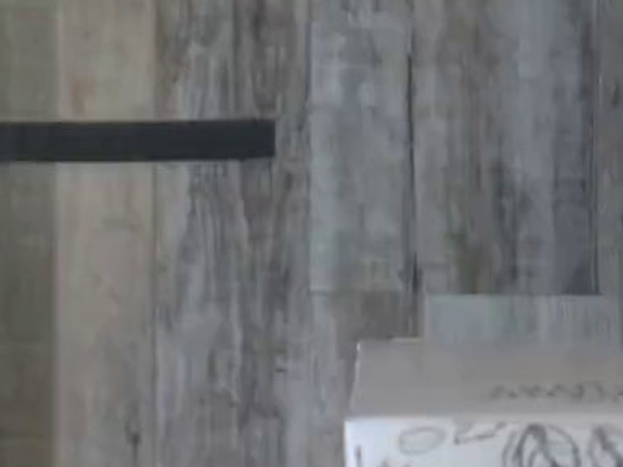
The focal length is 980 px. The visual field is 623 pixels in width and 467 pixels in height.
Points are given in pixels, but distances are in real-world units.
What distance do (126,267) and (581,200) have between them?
21.5 cm

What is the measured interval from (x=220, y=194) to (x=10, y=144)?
3.92 inches

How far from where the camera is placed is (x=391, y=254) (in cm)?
45.6

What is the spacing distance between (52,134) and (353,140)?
14.0 centimetres

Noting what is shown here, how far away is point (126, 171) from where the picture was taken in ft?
1.511

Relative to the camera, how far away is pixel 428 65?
45.9 cm

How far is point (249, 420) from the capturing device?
455 mm

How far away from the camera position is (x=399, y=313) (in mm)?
455

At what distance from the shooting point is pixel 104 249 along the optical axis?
460 mm

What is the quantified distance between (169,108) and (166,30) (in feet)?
0.118

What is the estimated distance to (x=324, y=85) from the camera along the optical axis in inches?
18.07

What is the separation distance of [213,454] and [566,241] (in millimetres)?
192

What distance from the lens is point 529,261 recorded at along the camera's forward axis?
456 millimetres

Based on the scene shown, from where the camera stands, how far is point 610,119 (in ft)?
1.501

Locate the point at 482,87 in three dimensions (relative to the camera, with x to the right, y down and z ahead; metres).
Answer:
(0.080, -0.068, 0.458)

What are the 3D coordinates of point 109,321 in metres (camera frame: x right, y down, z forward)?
(-0.094, 0.041, 0.458)

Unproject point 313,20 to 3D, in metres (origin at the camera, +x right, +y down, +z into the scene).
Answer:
(0.001, -0.099, 0.460)

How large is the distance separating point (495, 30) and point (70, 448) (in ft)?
0.908
